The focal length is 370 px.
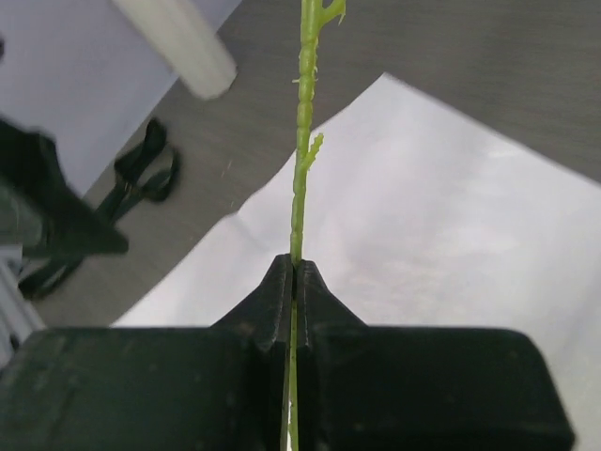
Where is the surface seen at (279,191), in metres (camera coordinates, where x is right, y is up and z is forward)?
(-0.028, 0.042, 0.456)

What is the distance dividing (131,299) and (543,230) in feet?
1.536

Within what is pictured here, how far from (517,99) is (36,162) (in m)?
0.450

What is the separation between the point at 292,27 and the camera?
1.955ft

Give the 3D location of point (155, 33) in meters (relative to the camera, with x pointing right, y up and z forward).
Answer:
(-0.198, 0.259, 0.493)

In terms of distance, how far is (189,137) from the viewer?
0.573m

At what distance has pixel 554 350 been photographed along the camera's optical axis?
0.281 meters

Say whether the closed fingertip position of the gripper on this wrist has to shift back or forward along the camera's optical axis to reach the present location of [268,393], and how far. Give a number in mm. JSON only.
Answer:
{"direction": "back", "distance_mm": 96}

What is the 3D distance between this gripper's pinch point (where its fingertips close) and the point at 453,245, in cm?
24.5

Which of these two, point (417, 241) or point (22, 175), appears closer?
point (22, 175)

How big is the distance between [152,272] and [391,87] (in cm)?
38.6

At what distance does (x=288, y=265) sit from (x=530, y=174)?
1.028ft

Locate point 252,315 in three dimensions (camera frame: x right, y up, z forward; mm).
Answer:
(-12, -22, 88)

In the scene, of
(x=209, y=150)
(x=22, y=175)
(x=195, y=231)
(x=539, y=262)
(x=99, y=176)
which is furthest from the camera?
(x=99, y=176)

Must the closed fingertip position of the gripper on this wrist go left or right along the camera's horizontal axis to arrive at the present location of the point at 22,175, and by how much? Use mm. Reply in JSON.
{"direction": "left", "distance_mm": 204}

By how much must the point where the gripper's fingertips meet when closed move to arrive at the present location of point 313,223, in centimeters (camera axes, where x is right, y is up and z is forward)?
(1.6, 2.0, 26.6)

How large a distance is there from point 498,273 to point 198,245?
33.8 centimetres

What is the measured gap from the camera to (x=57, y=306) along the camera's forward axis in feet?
1.723

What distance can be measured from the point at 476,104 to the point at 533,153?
8.6 centimetres

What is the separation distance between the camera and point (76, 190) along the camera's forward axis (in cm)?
62.5

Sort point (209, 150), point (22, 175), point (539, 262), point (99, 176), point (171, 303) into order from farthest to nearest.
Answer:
point (99, 176) → point (209, 150) → point (171, 303) → point (539, 262) → point (22, 175)

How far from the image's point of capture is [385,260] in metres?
0.366

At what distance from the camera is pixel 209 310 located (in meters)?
0.418

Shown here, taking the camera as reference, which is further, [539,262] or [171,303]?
[171,303]

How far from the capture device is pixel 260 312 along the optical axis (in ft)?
0.295

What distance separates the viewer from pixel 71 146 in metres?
0.640

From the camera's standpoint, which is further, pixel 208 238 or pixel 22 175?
pixel 208 238
